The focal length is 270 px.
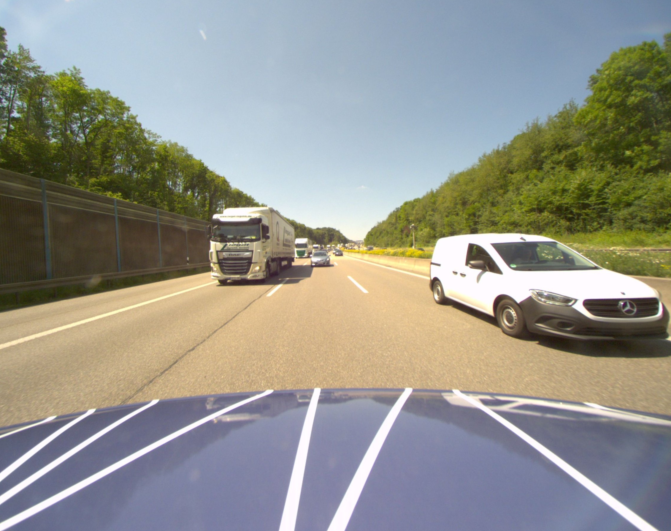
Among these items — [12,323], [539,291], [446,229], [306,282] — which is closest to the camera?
[539,291]

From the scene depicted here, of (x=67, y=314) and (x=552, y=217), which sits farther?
(x=552, y=217)

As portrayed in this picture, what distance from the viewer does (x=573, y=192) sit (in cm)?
3590

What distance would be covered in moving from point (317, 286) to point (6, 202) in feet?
40.5

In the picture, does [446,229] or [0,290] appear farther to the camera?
[446,229]

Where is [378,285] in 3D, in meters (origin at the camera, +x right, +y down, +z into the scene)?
(1.85, 0.85, 12.27)

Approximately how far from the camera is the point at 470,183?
244 feet

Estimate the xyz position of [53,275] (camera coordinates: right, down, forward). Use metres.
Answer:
(-12.29, 0.42, 10.96)

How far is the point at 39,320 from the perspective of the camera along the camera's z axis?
676 cm

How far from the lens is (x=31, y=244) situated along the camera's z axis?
1005 cm

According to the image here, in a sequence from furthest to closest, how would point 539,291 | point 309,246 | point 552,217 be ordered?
point 309,246 > point 552,217 > point 539,291

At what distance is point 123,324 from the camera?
6.30 meters

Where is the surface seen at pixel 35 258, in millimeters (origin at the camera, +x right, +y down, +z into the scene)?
(-12243, -266, 10174)

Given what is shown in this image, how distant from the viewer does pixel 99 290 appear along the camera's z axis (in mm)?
11975

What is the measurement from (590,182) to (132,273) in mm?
47994

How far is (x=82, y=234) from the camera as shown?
12374mm

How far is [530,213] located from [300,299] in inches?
1769

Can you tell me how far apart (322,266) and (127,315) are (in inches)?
776

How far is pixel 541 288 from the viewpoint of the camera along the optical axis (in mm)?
5194

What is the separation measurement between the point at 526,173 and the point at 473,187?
17714 millimetres

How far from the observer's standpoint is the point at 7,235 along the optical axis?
30.2 ft

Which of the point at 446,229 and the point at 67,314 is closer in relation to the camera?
the point at 67,314

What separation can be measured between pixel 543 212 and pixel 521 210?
546cm
